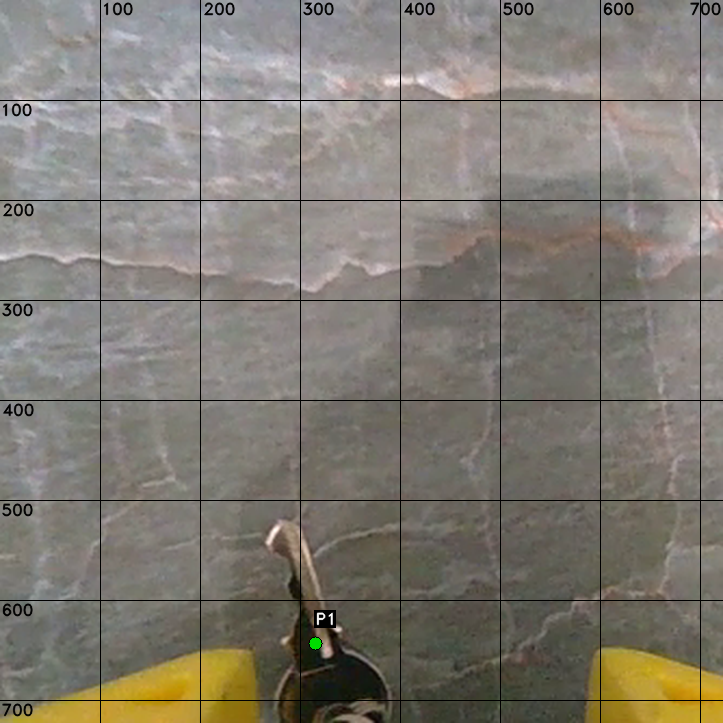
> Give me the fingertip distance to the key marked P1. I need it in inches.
0.7in.
